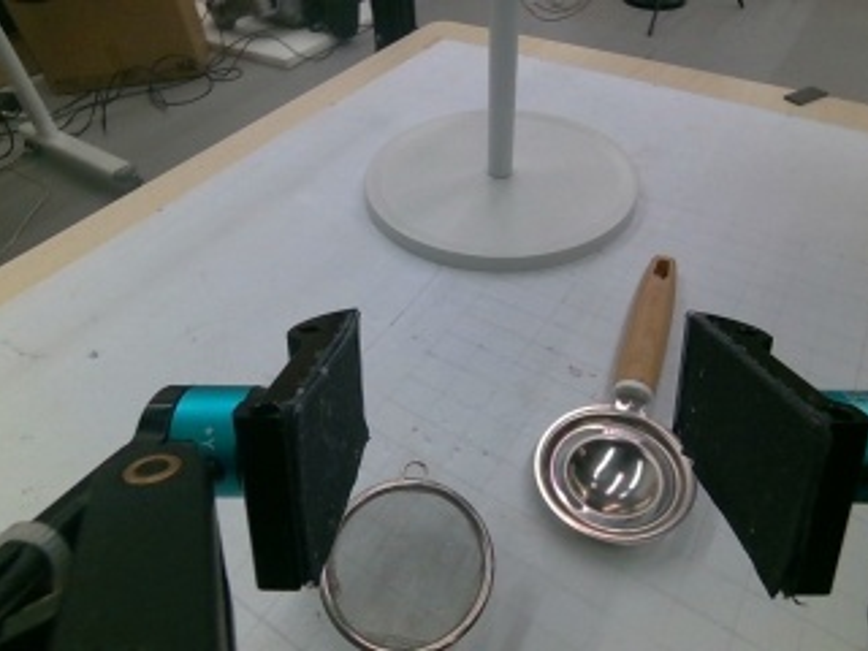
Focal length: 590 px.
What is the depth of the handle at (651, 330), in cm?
32.9
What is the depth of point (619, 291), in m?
0.376
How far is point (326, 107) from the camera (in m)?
0.566
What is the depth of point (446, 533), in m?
0.267
